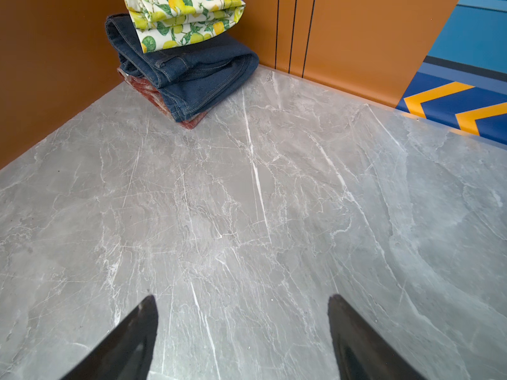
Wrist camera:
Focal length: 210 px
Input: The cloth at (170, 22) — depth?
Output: 31.5 centimetres
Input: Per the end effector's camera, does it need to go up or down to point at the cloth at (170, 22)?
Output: up
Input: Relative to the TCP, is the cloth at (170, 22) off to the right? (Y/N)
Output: N
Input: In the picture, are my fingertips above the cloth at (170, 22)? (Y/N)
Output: N
